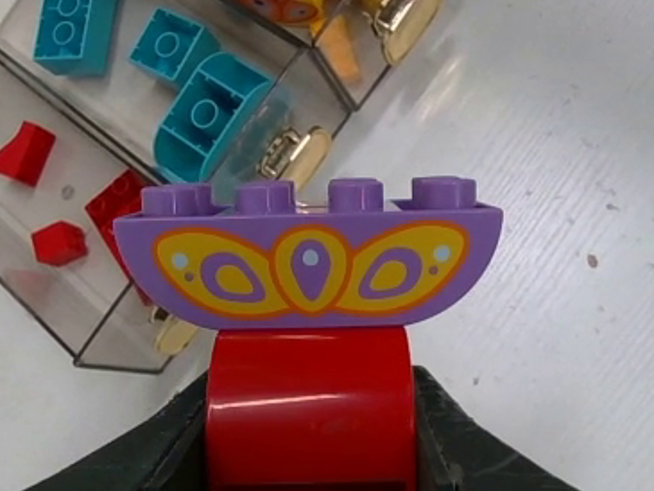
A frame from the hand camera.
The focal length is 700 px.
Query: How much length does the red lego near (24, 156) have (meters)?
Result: 0.030 m
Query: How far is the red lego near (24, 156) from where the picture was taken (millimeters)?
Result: 369 mm
